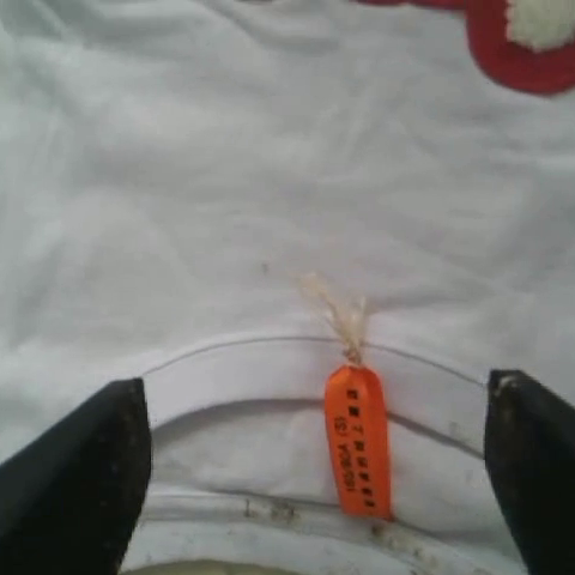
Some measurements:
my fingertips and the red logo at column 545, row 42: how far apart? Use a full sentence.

The distance from the fingertips to the red logo at column 545, row 42 is 11.5 centimetres.

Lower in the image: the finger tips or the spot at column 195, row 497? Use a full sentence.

In the image, the spot at column 195, row 497 appears lower than the finger tips.

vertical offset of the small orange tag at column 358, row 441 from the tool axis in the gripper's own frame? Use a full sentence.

In gripper coordinates, the vertical correction needed to align with the small orange tag at column 358, row 441 is 3.5 centimetres down.

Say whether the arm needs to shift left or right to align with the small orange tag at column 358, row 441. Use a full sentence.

Measured against the claw, the small orange tag at column 358, row 441 lies right.

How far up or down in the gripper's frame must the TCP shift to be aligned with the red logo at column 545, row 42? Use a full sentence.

The gripper's vertical error to the red logo at column 545, row 42, expressed in its own frame, is 7.1 centimetres up.

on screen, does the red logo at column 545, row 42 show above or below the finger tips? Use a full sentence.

The red logo at column 545, row 42 appears above the finger tips in the photo.

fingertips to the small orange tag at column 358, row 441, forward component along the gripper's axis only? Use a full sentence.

The approach-axis offset between the TCP and the small orange tag at column 358, row 441 is 3.9 centimetres.

